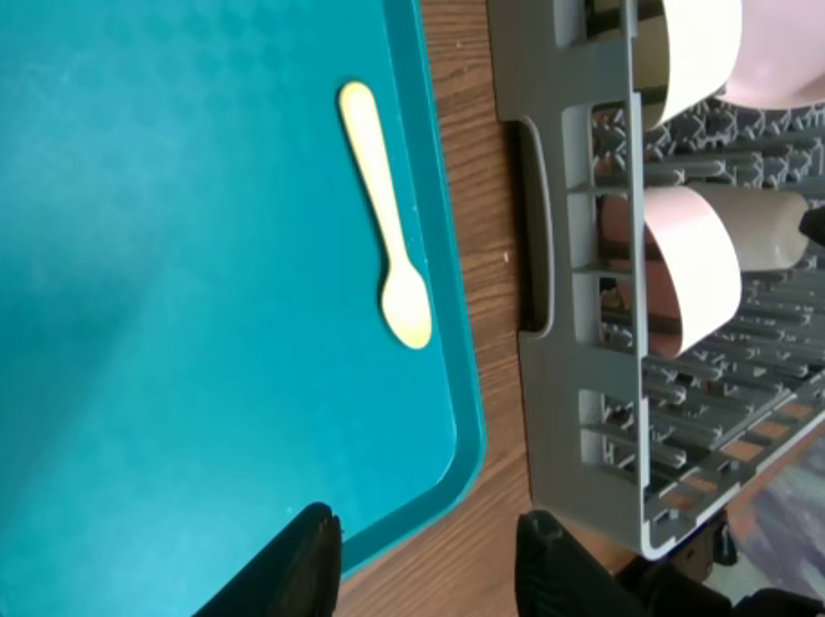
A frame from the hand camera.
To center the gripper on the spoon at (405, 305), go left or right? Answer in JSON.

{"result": "left"}

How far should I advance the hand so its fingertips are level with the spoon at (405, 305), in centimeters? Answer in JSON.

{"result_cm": 26.5}

